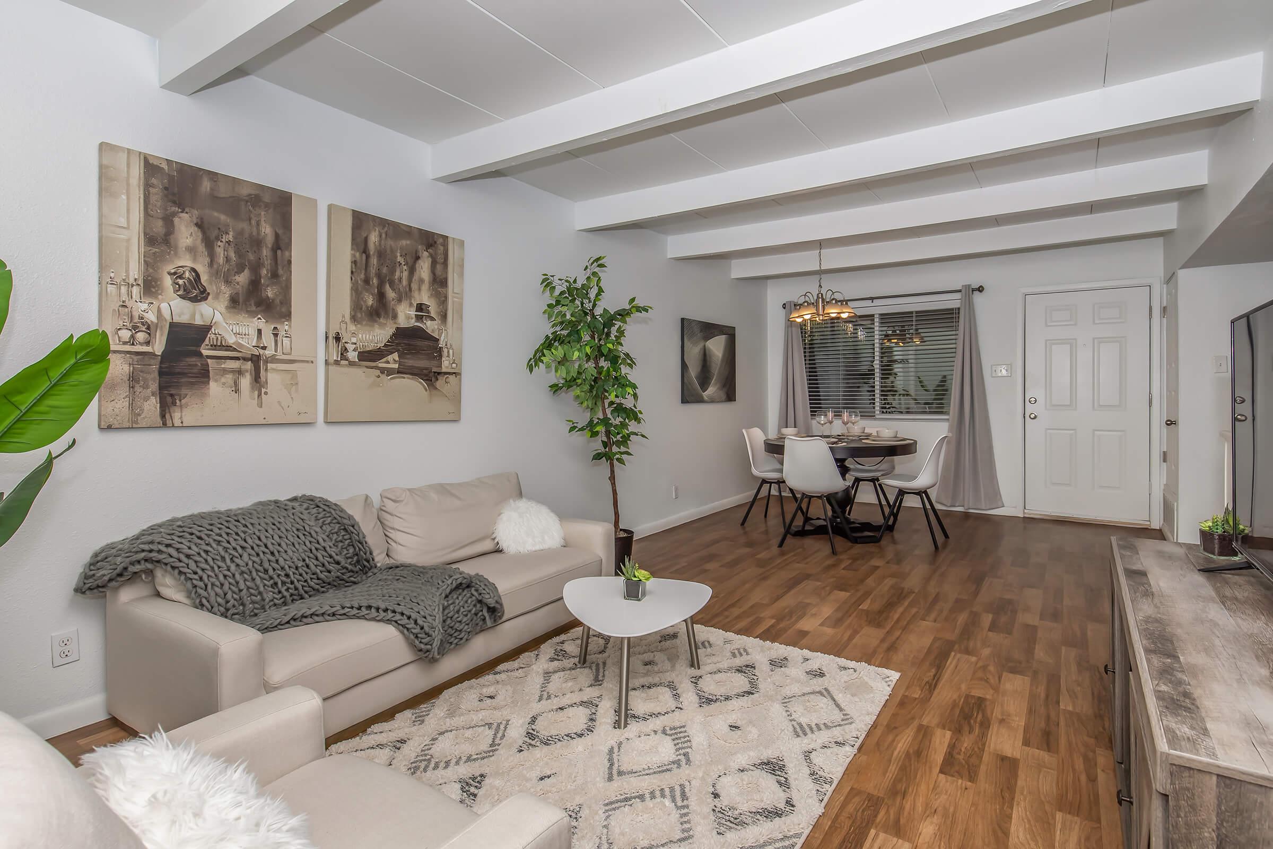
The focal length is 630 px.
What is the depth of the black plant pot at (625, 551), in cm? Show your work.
Endpoints: (624, 528), (620, 575)
Actual span ≈ 30.2 cm
Span in the image = sqrt((624 - 620)^2 + (575 - 528)^2) = 47 px
Depth = focal length * actual span / span in the image = 630 * 30.2 / 47 = 404.8 cm
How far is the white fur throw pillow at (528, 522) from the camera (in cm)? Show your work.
Endpoints: (492, 534), (563, 534)
Actual span ≈ 35.6 cm
Span in the image = 563 - 492 = 71 px
Depth = focal length * actual span / span in the image = 630 * 35.6 / 71 = 315.9 cm
